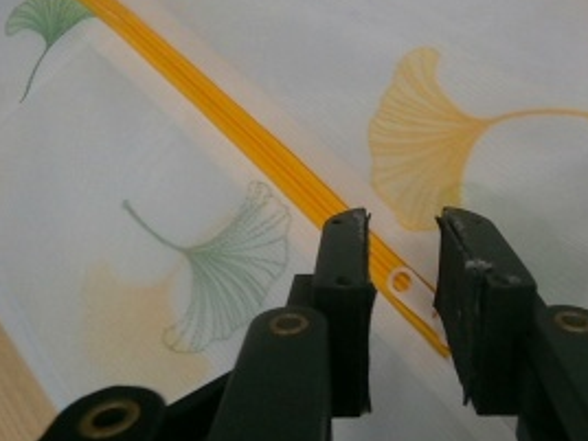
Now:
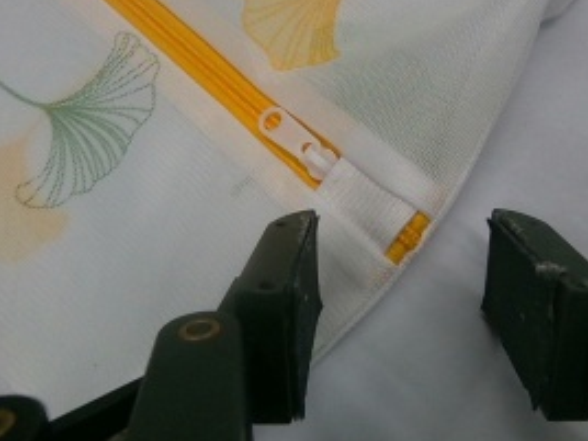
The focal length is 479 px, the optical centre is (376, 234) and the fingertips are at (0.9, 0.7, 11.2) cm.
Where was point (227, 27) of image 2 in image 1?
[357, 184]
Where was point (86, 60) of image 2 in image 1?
[222, 207]
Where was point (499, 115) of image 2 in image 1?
out of view
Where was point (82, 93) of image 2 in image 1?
[218, 239]
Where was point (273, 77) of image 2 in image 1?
[401, 236]
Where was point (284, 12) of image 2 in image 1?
[411, 172]
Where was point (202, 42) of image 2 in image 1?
[332, 196]
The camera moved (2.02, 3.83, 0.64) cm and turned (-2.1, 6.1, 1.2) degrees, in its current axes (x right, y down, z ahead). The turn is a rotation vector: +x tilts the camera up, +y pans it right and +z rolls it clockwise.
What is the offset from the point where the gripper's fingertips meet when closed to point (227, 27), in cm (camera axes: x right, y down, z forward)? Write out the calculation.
In image 1: (357, 184)
Lens distortion: small
Without the rotation = (357, 184) rotated by (2.1, -6.1, -1.2) degrees = (304, 167)
Shift in y = 167 - 27 = 140 px
Pixels from centre = 167 - 234 = -67 px
Depth = (focal length × move down - pixels from centre × move ahead) / shift = (479 × 3.83 - (-67) × 0.64) / 140 = (1834.57 - (-42.88)) / 140 = 1877.45 / 140 = 13.4 cm
Right of the camera = (x - centre x) × depth / focal length = (227 - 376) × 13.4 / 479 = -4.2 cm
Down from the camera = (y - centre y) × depth / focal length = (27 - 234) × 13.4 / 479 = -5.8 cm
From the fingertips = (right, down, depth) - fingertips = (-4.2, -5.8, 13.4) - (0.9, 0.7, 11.2) = (-5.1, -6.5, 2.2) cm
Would closing now pinch that exact spot? no
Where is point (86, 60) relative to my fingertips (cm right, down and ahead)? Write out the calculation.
In image 1: (222, 207)
Lens distortion: small
Without the rotation = (222, 207) rotated by (2.1, -6.1, -1.2) degrees = (162, 192)
Shift in y = 192 - 60 = 132 px
Pixels from centre = 192 - 234 = -42 px
Depth = (focal length × move down - pixels from centre × move ahead) / shift = (479 × 3.83 - (-42) × 0.64) / 132 = (1834.57 - (-26.88)) / 132 = 1861.45 / 132 = 14.1 cm
Right of the camera = (x - centre x) × depth / focal length = (86 - 376) × 14.1 / 479 = -8.5 cm
Down from the camera = (y - centre y) × depth / focal length = (60 - 234) × 14.1 / 479 = -5.1 cm
From the fingertips = (right, down, depth) - fingertips = (-8.5, -5.1, 14.1) - (0.9, 0.7, 11.2) = (-9.4, -5.8, 2.9) cm
Would closing now pinch that exact spot? no
